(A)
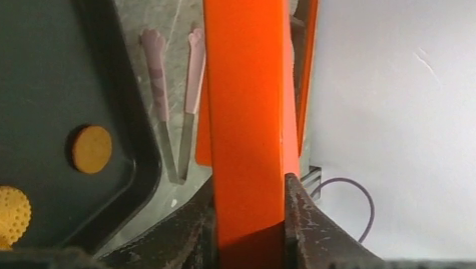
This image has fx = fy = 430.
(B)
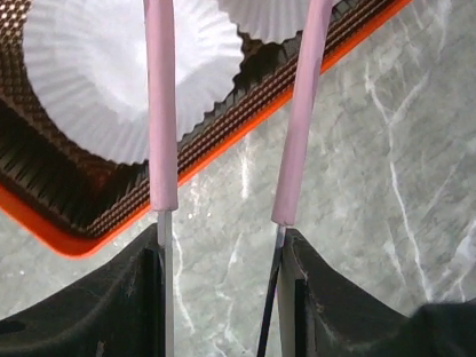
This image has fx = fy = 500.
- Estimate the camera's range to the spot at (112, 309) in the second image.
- 8.4 cm
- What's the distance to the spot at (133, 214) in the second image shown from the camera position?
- 21.2 cm
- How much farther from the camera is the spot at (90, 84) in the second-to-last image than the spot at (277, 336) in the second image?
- 8.4 cm
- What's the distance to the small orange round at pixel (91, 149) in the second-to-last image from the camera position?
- 40.2 cm
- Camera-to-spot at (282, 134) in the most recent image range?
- 24.9 cm
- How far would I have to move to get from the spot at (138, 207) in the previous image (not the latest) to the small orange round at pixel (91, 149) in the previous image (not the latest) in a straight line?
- 7.9 cm
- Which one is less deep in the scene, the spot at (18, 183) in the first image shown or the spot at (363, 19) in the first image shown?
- The spot at (18, 183) in the first image shown
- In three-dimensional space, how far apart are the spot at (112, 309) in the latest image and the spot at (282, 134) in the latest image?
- 17.5 cm
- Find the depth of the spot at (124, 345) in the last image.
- 9.0 cm
